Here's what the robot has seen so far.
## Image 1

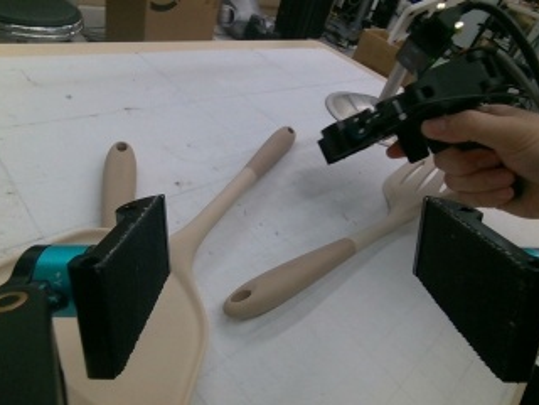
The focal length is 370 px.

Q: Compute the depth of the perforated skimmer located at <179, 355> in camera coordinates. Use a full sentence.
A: Looking through the camera, the perforated skimmer located at <179, 355> is about 0.188 m away.
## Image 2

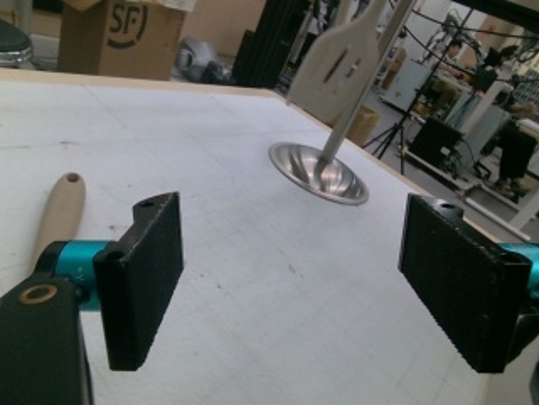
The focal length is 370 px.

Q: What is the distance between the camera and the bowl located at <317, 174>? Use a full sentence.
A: The bowl located at <317, 174> is at a depth of 0.476 m.
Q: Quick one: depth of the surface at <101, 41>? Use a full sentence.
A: The camera sees the surface at <101, 41> at a depth of 1.558 m.
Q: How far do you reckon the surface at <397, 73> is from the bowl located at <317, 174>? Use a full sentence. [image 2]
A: From the surface at <397, 73> to the bowl located at <317, 174> it is 3.669 m.
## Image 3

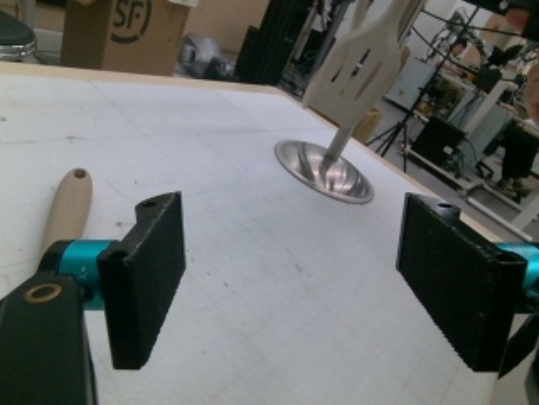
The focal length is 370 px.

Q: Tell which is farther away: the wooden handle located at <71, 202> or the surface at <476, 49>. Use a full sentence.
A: Of the wooden handle located at <71, 202> and the surface at <476, 49>, the camera is farther from the surface at <476, 49>.
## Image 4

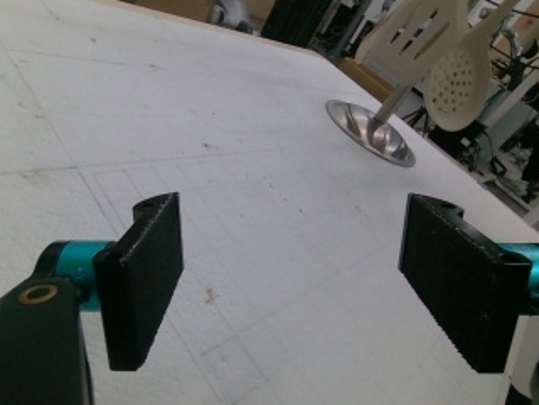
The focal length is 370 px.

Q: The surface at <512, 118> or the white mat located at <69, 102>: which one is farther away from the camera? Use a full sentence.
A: Of the surface at <512, 118> and the white mat located at <69, 102>, the one sitting further away is the surface at <512, 118>.
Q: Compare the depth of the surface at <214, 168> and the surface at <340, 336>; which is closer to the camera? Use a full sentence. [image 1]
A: Of the surface at <214, 168> and the surface at <340, 336>, the shallower in depth is the surface at <340, 336>.
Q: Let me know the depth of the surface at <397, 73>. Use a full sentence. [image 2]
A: Relative to the camera, the surface at <397, 73> sits at a depth of 3.695 m.
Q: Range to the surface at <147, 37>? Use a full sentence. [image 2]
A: The z-distance from the camera to the surface at <147, 37> is 1.735 m.
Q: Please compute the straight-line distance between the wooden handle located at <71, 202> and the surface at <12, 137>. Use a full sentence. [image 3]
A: The segment joining the wooden handle located at <71, 202> and the surface at <12, 137> has a length of 0.111 m.
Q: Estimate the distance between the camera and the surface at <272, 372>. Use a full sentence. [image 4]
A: The surface at <272, 372> has a depth from the camera of 0.167 m.
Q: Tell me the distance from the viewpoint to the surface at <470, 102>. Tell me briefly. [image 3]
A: The surface at <470, 102> sits 3.269 m from the camera.
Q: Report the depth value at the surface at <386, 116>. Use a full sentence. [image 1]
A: The camera sees the surface at <386, 116> at a depth of 0.276 m.
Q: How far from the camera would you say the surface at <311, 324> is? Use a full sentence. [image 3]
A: Along the camera's viewing axis, the surface at <311, 324> is 0.259 m out.
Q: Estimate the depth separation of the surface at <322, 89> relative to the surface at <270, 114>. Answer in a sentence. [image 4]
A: The depth of the surface at <322, 89> minus the depth of the surface at <270, 114> comes out to 0.174 m.
